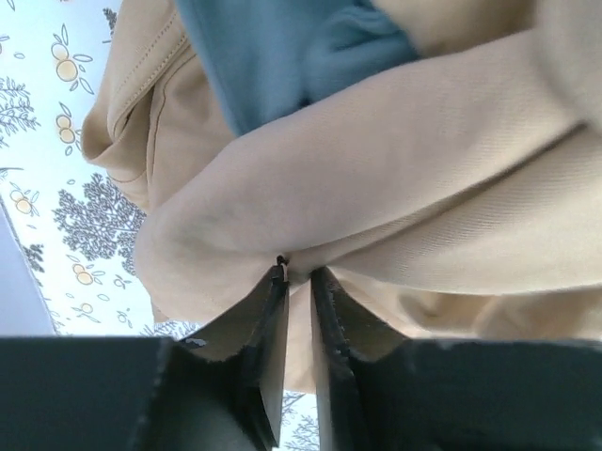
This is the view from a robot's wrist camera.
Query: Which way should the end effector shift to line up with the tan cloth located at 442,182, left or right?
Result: right
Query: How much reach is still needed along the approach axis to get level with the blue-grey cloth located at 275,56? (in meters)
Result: 0.06
